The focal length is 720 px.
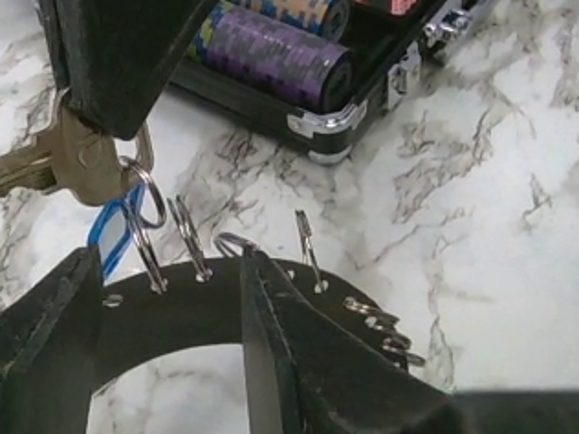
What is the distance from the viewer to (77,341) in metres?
0.113

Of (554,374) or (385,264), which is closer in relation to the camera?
(554,374)

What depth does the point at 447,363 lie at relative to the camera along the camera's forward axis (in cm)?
30.3

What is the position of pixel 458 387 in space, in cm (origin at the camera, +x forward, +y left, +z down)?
(29.9, -6.6, 6.7)

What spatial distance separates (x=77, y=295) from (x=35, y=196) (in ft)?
0.833

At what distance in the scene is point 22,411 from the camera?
78 millimetres

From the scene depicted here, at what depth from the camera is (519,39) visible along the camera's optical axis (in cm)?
42.3

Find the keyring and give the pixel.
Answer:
(178,303)

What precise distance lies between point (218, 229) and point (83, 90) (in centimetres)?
21.4

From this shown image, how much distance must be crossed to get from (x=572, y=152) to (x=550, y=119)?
0.023 meters

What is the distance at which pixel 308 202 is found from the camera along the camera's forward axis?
13.84 inches

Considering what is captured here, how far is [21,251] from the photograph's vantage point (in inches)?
13.00

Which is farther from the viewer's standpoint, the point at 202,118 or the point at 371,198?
the point at 202,118

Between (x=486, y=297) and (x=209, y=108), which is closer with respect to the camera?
(x=486, y=297)

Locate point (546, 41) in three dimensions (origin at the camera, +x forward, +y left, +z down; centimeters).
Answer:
(42.4, -14.5, -10.1)

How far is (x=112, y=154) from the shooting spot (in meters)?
0.140

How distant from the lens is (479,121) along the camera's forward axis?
0.384 metres

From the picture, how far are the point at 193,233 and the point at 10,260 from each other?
0.288ft
